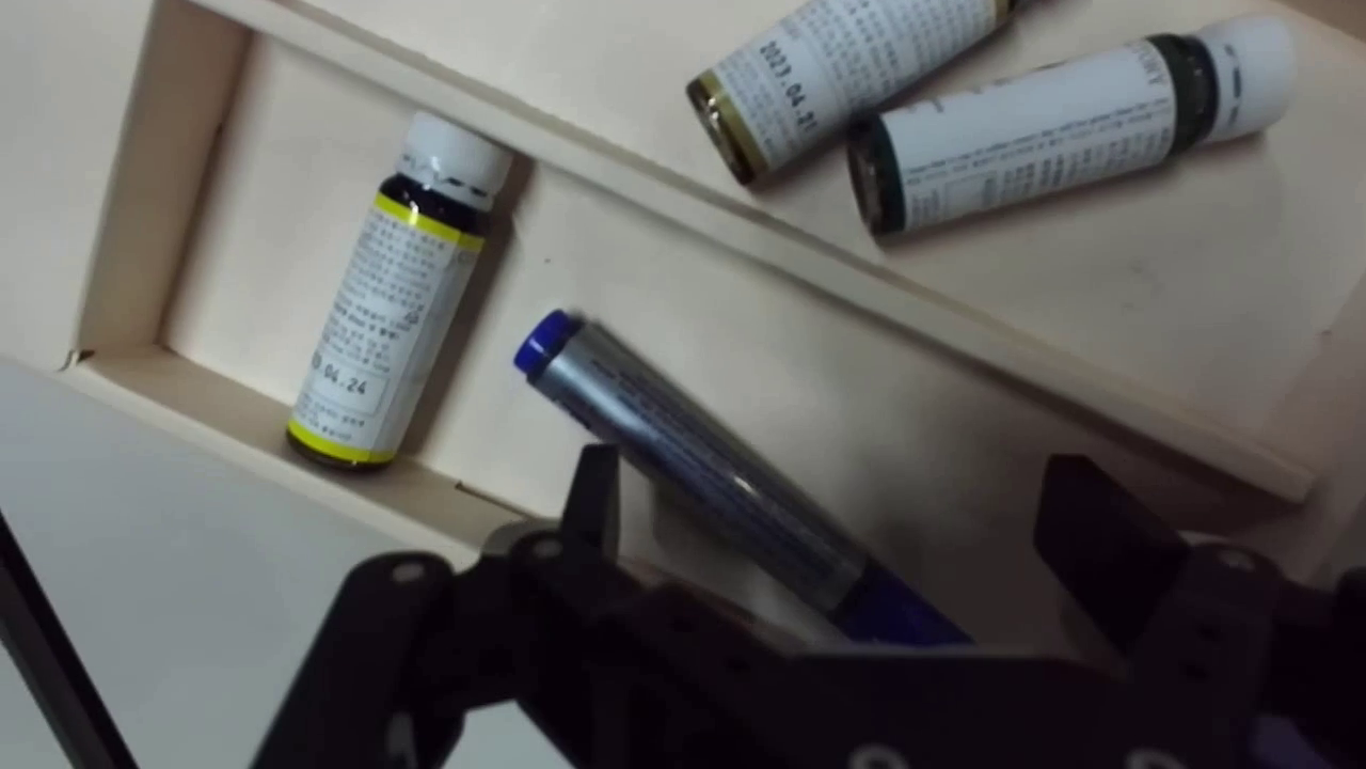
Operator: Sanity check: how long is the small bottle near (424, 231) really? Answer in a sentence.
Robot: At its longest, the small bottle near (424, 231) measures roughly 7.6 cm.
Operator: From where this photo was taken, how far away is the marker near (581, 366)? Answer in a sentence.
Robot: The marker near (581, 366) sits 16.7 cm from the camera.
